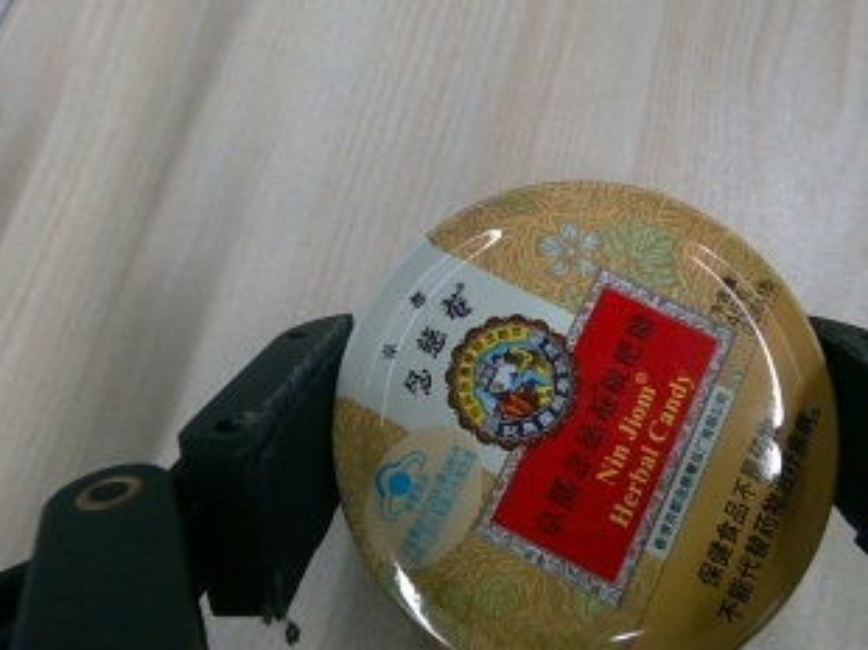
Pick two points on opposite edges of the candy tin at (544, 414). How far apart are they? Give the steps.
True size ≈ 6.1 cm
Edge pixels: (337, 414), (833, 414)
Size in pixels = 833 - 337 = 496 px
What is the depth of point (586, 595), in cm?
8.0
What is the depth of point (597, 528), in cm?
8.2
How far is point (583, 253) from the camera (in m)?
0.090
